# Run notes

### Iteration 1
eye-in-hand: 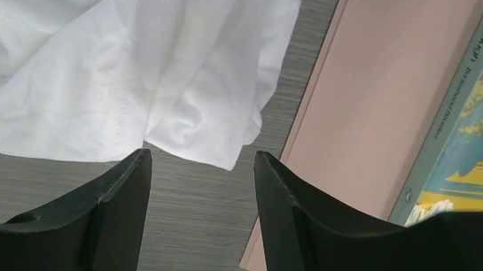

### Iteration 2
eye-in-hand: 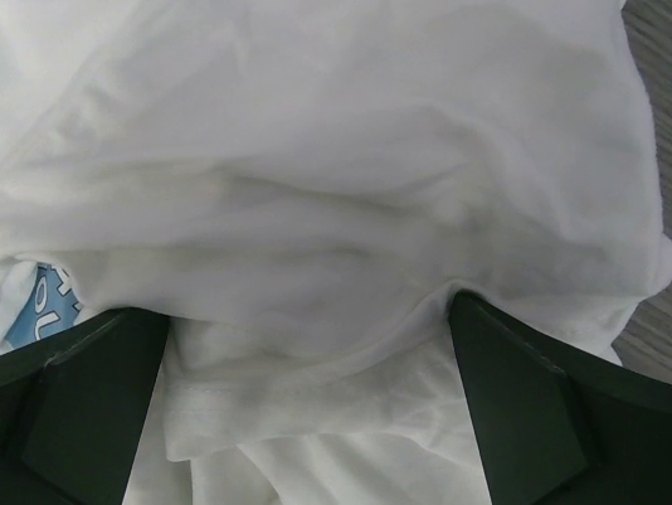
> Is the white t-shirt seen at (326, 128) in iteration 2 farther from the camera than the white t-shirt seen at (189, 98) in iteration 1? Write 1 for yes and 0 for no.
0
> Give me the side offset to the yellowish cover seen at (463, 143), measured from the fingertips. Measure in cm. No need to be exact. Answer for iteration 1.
right 14
